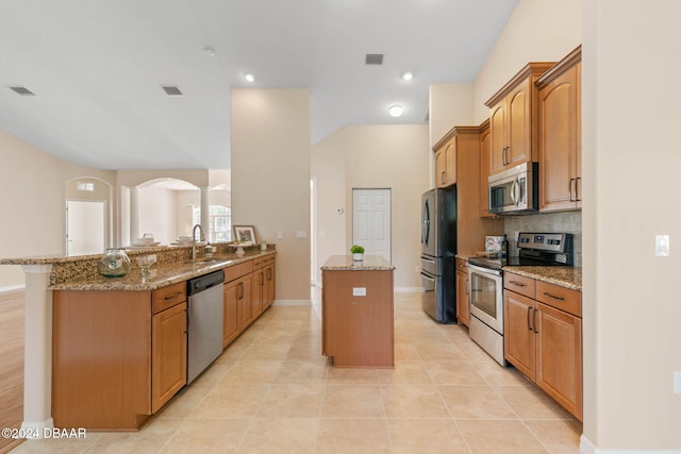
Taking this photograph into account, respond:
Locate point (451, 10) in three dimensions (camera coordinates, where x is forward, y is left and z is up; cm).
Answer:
(364, -129, 252)

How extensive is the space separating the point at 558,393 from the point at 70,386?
2.98 meters

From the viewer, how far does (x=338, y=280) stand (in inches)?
109

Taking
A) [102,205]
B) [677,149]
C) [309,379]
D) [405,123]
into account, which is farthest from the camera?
[102,205]

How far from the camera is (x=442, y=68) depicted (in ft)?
14.8

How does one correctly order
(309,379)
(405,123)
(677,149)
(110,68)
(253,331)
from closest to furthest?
(677,149) → (309,379) → (253,331) → (110,68) → (405,123)

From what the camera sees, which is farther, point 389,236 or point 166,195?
point 166,195

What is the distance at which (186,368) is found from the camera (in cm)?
229

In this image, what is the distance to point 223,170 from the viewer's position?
9055 millimetres

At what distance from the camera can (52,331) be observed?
1.86 m

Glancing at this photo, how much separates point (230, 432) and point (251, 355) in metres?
1.16

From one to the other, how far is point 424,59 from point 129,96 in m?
4.80

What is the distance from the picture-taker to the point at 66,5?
354cm

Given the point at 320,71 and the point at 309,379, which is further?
the point at 320,71

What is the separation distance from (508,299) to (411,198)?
364cm

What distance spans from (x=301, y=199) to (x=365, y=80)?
209 centimetres

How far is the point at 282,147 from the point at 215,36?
1686 millimetres

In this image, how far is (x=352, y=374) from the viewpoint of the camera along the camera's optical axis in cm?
262

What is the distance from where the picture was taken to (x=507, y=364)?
106 inches

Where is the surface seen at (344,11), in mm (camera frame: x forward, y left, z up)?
(3639, -43, 2512)

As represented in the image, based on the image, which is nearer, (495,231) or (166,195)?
(495,231)

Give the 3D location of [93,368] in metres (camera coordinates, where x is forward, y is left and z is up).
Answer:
(1.86, 1.47, -0.84)

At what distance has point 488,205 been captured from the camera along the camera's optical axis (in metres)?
3.40
